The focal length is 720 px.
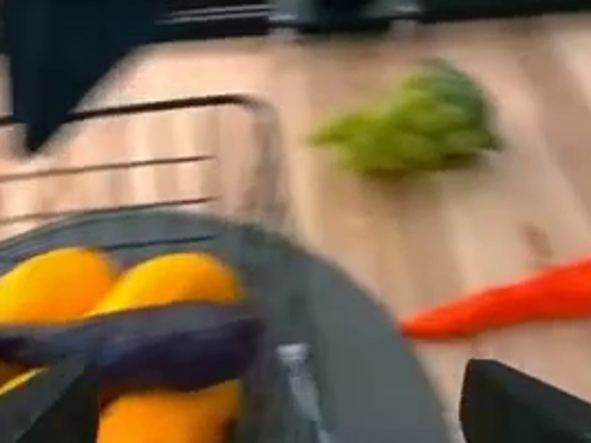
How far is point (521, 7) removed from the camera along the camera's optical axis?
2.218ft

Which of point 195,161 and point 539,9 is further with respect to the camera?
point 539,9

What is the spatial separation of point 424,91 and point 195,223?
182 millimetres

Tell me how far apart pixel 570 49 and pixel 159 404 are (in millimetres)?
484

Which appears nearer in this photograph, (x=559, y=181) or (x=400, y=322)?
(x=400, y=322)

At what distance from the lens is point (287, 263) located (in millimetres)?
457

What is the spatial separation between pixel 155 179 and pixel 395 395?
0.238m

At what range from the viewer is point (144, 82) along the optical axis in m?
0.620

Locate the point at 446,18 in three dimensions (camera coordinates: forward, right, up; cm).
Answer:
(67.6, 13.5, 18.3)

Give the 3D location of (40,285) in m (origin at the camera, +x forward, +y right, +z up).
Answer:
(0.375, -0.139, -0.035)

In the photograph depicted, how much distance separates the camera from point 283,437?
1.209 feet

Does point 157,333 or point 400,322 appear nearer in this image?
point 157,333

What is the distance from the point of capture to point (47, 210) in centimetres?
49.3

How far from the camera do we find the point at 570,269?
420 millimetres

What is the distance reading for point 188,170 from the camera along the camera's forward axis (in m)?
0.524

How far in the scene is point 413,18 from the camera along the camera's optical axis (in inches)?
26.06

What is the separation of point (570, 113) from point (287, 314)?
0.291m

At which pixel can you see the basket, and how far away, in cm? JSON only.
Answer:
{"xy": [179, 197], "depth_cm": 50.2}
